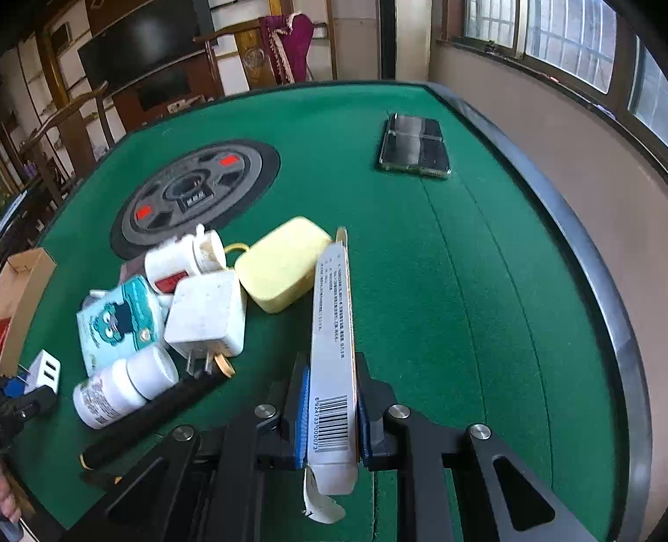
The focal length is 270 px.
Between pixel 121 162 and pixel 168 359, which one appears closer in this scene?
pixel 168 359

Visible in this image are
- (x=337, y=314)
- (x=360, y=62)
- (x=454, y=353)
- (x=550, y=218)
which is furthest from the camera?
(x=360, y=62)

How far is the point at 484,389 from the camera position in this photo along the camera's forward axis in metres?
0.13

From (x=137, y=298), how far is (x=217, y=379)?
8.3 centimetres

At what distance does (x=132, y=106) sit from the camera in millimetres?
1565

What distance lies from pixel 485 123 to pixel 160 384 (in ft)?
1.77

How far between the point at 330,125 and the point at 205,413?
0.38m

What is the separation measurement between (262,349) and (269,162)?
0.22 meters

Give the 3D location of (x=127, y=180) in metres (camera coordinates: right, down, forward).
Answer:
(-0.349, -0.164, 0.337)

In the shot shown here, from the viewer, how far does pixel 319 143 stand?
31.2 centimetres

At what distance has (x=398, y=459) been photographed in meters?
0.06

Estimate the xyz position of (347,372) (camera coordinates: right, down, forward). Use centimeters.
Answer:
(0.5, 3.8, 9.6)

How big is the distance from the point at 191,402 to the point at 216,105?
0.66 meters

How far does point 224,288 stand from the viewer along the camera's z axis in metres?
0.15

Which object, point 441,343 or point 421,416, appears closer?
point 421,416

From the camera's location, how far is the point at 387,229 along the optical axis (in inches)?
8.27

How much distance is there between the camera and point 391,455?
0.06m

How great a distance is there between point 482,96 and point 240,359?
167.3 centimetres

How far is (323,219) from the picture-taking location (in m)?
0.22

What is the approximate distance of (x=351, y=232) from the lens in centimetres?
21.1

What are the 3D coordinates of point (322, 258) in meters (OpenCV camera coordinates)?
(-0.006, -0.007, 0.150)

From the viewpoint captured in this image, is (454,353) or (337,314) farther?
(454,353)

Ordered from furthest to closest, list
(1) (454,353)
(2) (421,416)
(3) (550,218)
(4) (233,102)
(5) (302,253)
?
(4) (233,102), (3) (550,218), (5) (302,253), (1) (454,353), (2) (421,416)
